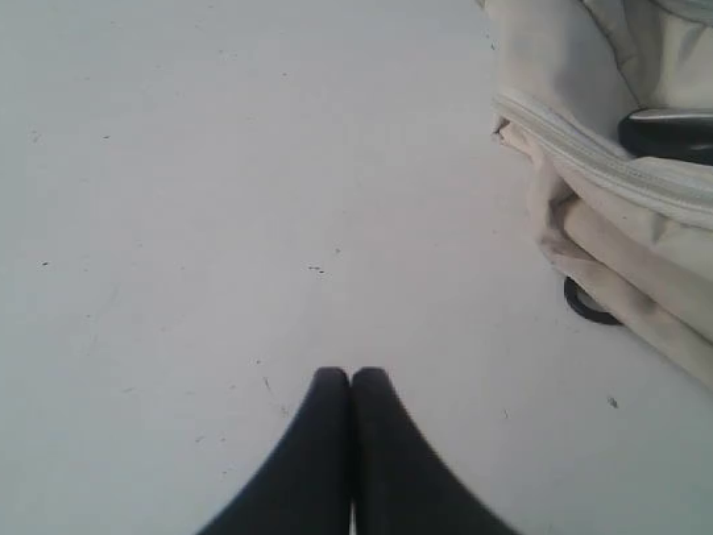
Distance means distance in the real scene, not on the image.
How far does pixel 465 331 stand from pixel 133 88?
0.33 m

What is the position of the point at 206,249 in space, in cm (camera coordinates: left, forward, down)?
(8.0, 34.3, -0.9)

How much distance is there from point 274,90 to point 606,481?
0.34 m

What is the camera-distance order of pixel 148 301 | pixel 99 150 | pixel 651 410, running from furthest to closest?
pixel 99 150 → pixel 148 301 → pixel 651 410

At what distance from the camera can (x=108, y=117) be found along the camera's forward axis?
1.488 feet

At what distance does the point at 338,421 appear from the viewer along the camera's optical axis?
0.10 m

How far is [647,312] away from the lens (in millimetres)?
281

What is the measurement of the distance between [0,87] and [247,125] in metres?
0.23

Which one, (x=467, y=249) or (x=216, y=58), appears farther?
(x=216, y=58)

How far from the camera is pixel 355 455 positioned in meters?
0.09

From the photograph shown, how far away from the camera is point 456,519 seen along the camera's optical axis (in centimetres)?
7.2

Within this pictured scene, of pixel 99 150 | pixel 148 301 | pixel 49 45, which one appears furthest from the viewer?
pixel 49 45

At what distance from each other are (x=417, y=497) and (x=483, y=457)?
176 mm

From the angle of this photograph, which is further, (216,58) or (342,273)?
(216,58)

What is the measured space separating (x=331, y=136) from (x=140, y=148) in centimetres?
12.7

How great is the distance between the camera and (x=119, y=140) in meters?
0.43

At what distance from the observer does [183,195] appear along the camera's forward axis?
1.245 ft

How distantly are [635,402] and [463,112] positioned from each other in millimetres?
220

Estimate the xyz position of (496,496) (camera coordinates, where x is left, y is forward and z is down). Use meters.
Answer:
(-0.049, 0.233, 0.080)

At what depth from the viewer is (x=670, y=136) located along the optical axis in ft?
0.82

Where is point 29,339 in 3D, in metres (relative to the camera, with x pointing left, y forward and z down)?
(0.156, 0.309, 0.034)

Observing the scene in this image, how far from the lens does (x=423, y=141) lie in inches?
15.47

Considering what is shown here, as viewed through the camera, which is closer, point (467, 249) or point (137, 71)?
point (467, 249)
